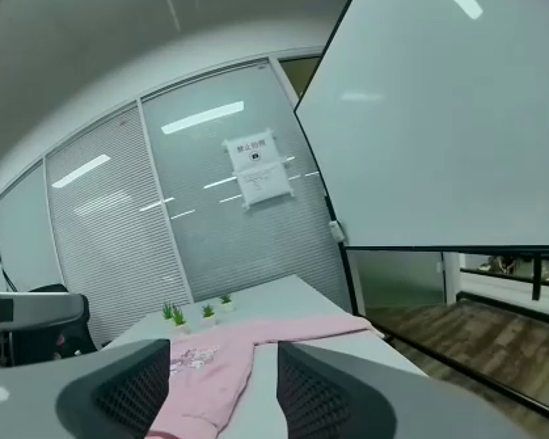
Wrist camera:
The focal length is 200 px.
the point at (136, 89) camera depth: 4.2 ft
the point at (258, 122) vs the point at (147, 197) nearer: the point at (147, 197)
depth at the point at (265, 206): 4.3 ft
